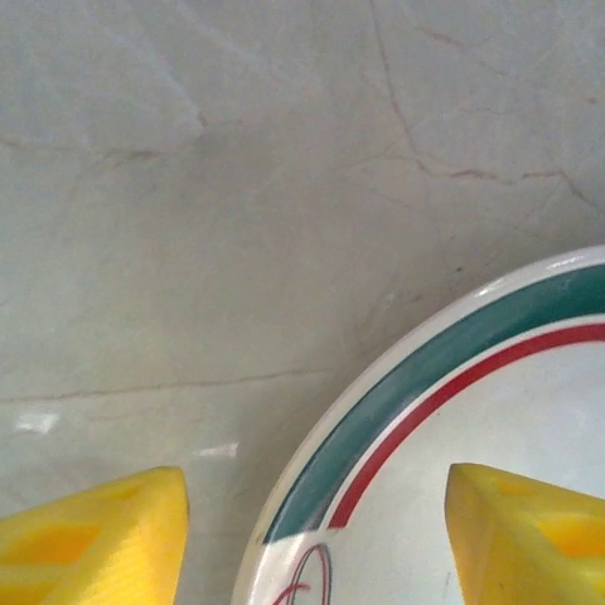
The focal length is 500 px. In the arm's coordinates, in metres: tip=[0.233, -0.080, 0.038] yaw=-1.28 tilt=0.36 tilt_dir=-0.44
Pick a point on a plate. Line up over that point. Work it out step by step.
Plate: pixel (572, 374)
Spot straight below the gripper: (296, 449)
Gap right in the image: about 0.067 m
Gap up in the image: about 0.012 m
Image right, in the arm's axes = (cos(yaw), sin(yaw)) = (cos(-1.28), sin(-1.28)) = (0.287, -0.958)
Image up, in the arm's axes = (-sin(yaw), cos(yaw)) = (0.958, 0.287)
Move = gap right * image right + gap up * image up = 0.067 * (0.287, -0.958) + 0.012 * (0.958, 0.287) = (0.031, -0.061) m
Goal = tip + move = (0.233, -0.080) + (0.031, -0.061) = (0.264, -0.141) m
Length of the move = sqrt(0.031^2 + (-0.061)^2) = 0.068 m
Lined up already (within 0.02 m)? 0.068 >= 0.02, so no
